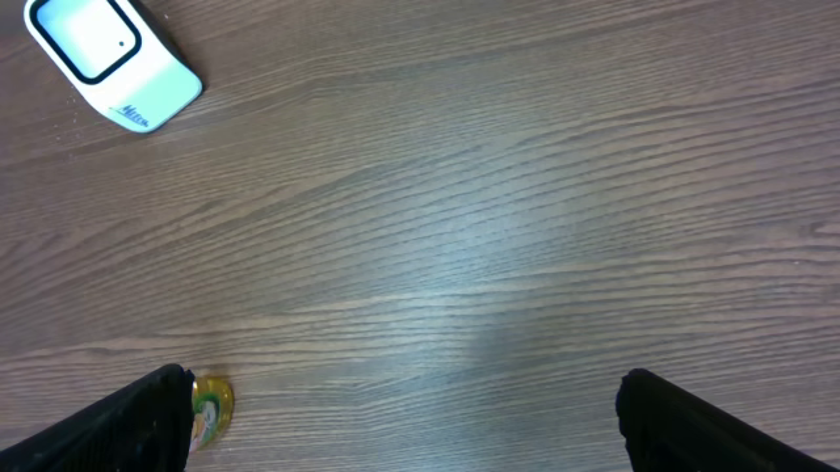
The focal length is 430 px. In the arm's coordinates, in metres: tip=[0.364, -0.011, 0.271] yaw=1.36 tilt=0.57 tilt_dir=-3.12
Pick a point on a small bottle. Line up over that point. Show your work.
Small bottle: at (211, 388)
Going straight down, the gripper lands at: (464, 313)
Offset right in the picture ≈ -0.222 m
Offset up in the picture ≈ -0.070 m
Picture right, in the arm's axes = (cos(yaw), sin(yaw)) = (cos(1.36), sin(1.36)) = (0.209, 0.978)
Picture up, in the arm's axes = (-sin(yaw), cos(yaw)) = (-0.978, 0.209)
Move = offset right * picture right + offset up * picture up = -0.222 * (0.209, 0.978) + (-0.070) * (-0.978, 0.209) = (0.022, -0.232) m
Target = tip + move = (0.364, -0.011) + (0.022, -0.232) = (0.386, -0.243) m
Distance to move = sqrt(0.022^2 + (-0.232)^2) = 0.233 m
Lined up to begin with (within 0.02 m)? 0.233 >= 0.02, so no
